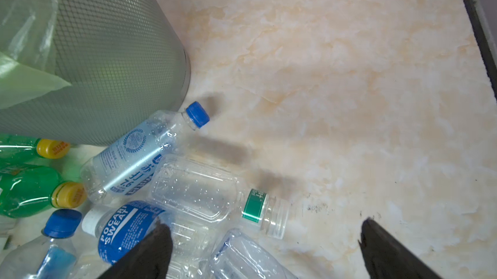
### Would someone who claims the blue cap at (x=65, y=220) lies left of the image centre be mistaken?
no

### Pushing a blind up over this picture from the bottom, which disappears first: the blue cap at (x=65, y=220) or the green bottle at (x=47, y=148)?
the blue cap

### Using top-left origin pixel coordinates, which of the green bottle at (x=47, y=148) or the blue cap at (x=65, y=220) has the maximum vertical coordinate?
the blue cap

